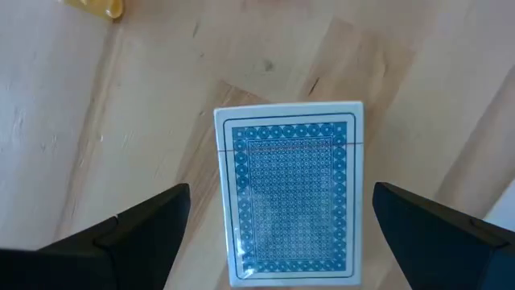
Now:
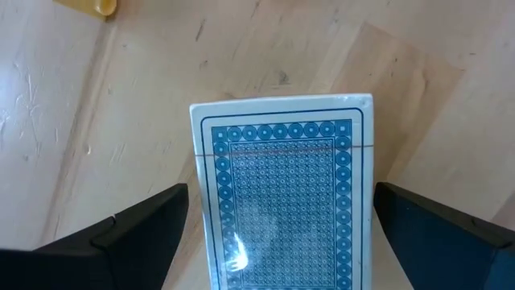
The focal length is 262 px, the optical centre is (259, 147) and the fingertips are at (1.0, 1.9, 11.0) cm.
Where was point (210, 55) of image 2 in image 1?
[206, 49]
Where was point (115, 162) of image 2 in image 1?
[126, 147]
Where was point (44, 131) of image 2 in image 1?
[59, 123]
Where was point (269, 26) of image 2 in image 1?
[255, 22]
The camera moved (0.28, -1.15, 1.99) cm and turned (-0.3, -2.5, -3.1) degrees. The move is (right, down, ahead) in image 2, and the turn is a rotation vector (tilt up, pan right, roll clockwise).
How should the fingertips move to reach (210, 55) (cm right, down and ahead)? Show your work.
Match in image 1: (206, 49)
Lens distortion: small
Corrected for the turn = (206, 49) rotated by (0.3, 2.5, 3.1) degrees = (223, 46)
Shift in x = 223 − 210 = 13 px
Pixels from centre = 223 − 259 = -36 px
Depth = (focal length × move right − pixels from centre × move ahead) / shift = (262 × 0.28 − (-36) × 1.99) / 13 = (73.36 − (-71.64)) / 13 = 145 / 13 = 11.2 cm
Right of the camera = (x − centre x) × depth / focal length = (210 − 259) × 11.2 / 262 = -2.1 cm
Down from the camera = (y − centre y) × depth / focal length = (55 − 147) × 11.2 / 262 = -3.9 cm
From the fingertips = (right, down, depth) − fingertips = (-2.1, -3.9, 11.2) − (1.0, 1.9, 11.0) = (-3.1, -5.8, 0.2) cm
Between the fingers? no
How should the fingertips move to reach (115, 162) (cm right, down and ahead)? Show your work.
Match in image 1: (126, 147)
Lens distortion: small
Corrected for the turn = (126, 147) rotated by (0.3, 2.5, 3.1) degrees = (140, 139)
Shift in x = 140 − 115 = 25 px
Pixels from centre = 140 − 259 = -119 px
Depth = (focal length × move right − pixels from centre × move ahead) / shift = (262 × 0.28 − (-119) × 1.99) / 25 = (73.36 − (-236.81)) / 25 = 310.17 / 25 = 12.4 cm
Right of the camera = (x − centre x) × depth / focal length = (115 − 259) × 12.4 / 262 = -6.8 cm
Down from the camera = (y − centre y) × depth / focal length = (162 − 147) × 12.4 / 262 = 0.7 cm
From the fingertips = (right, down, depth) − fingertips = (-6.8, 0.7, 12.4) − (1.0, 1.9, 11.0) = (-7.8, -1.2, 1.4) cm
Between the fingers? no
